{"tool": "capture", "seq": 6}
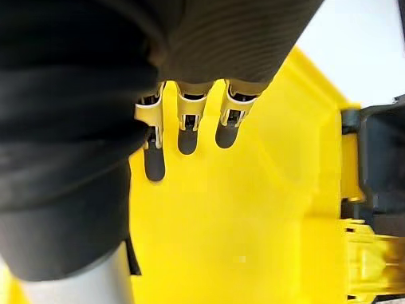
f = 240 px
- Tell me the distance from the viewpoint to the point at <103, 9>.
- 4 centimeters.
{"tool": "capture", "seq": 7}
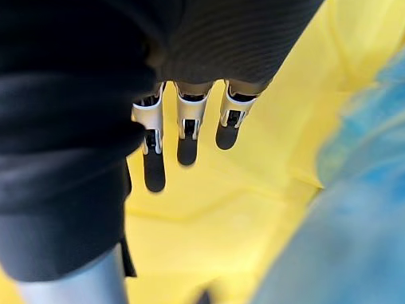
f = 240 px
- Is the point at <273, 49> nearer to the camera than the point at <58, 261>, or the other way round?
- The point at <58, 261>.
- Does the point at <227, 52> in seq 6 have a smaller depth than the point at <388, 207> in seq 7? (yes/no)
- Yes.
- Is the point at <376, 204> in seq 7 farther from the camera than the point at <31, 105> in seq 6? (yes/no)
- Yes.
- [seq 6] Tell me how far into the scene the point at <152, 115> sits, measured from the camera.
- 13 centimeters.
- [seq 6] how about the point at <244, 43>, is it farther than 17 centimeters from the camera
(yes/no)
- No.
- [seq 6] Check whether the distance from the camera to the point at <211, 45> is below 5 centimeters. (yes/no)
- No.
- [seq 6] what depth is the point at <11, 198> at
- 4 centimeters.
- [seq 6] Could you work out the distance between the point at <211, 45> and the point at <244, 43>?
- 1 centimeter.
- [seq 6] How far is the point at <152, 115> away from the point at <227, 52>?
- 6 centimeters.
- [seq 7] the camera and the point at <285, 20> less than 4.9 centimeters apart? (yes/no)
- No.
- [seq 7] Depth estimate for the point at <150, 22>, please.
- 5 centimeters.
